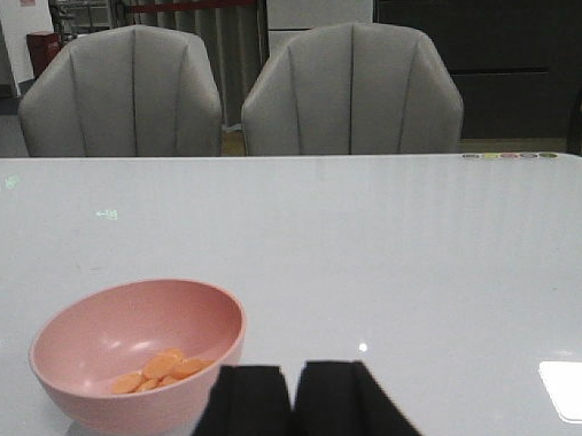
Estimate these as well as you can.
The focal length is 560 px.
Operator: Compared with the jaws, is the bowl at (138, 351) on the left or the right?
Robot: Left.
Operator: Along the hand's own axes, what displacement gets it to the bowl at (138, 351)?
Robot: Left: 4.3 inches, then down: 5.7 inches, then forward: 10.5 inches.
